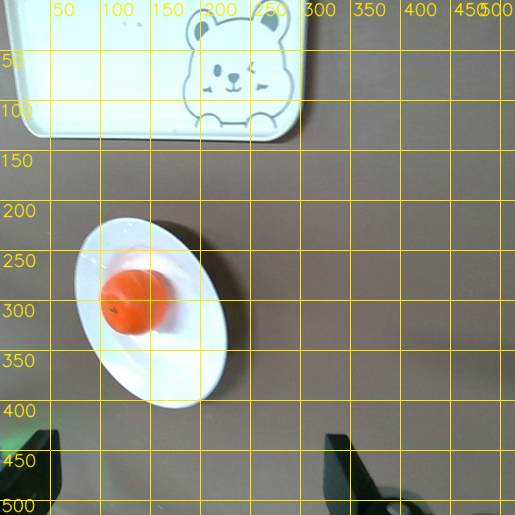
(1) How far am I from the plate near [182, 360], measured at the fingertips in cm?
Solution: 36.6
